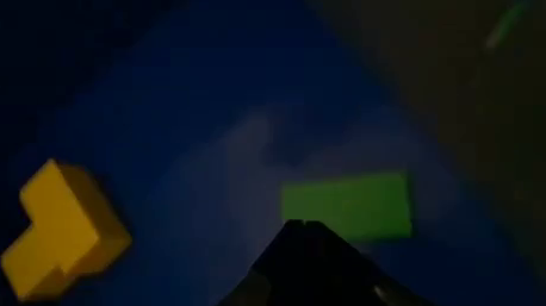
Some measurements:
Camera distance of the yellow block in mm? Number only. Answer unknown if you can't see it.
203

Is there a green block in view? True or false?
true

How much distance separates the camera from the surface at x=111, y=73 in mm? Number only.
251

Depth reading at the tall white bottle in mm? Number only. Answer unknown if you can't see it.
unknown

